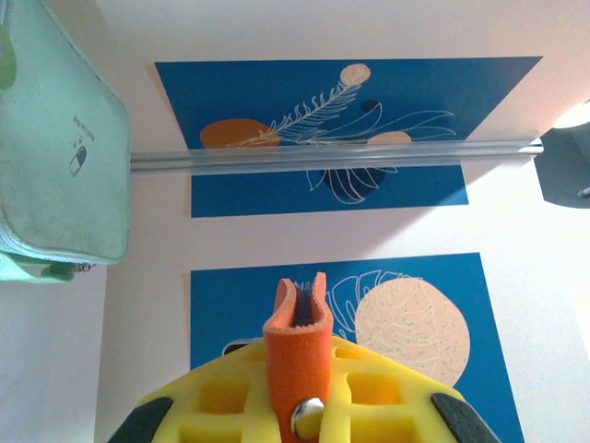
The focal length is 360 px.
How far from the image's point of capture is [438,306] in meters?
0.750

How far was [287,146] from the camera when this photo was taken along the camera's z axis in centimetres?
79.2

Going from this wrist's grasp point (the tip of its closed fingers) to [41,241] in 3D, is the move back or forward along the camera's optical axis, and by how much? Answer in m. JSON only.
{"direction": "forward", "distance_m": 0.196}

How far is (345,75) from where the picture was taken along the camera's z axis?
23.34 inches

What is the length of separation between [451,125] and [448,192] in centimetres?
15.0

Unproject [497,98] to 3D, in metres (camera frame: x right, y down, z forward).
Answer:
(0.393, -0.239, 0.700)

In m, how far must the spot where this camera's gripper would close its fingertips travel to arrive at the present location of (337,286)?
0.661

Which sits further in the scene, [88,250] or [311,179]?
[311,179]

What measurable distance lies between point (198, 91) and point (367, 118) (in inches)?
12.90

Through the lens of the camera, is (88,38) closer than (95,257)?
No

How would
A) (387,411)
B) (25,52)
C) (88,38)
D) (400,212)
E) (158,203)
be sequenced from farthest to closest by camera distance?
(400,212) > (158,203) > (88,38) > (25,52) > (387,411)

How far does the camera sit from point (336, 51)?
21.34 inches

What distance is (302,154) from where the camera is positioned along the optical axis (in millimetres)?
803

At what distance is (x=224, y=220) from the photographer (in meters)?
0.761

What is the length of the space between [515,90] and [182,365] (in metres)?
0.812

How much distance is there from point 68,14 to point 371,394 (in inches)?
21.42

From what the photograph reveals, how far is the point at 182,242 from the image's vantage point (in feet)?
2.417

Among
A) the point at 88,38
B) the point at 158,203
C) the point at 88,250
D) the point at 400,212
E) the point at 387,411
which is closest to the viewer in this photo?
the point at 387,411

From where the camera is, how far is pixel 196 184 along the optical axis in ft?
2.557

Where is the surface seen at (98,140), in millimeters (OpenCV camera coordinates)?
(-225, -92, 411)

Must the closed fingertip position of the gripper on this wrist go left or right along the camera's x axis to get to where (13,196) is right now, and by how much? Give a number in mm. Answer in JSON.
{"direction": "left", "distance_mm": 207}

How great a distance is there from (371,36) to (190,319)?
1.894ft

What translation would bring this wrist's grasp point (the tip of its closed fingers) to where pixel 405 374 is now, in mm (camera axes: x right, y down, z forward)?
(20, -5, -24)

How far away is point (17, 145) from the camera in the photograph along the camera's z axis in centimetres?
26.9

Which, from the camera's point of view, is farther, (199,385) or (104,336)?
(104,336)

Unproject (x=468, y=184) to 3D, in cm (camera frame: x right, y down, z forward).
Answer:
(40.6, -8.6, 84.6)

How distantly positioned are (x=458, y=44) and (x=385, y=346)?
548 millimetres
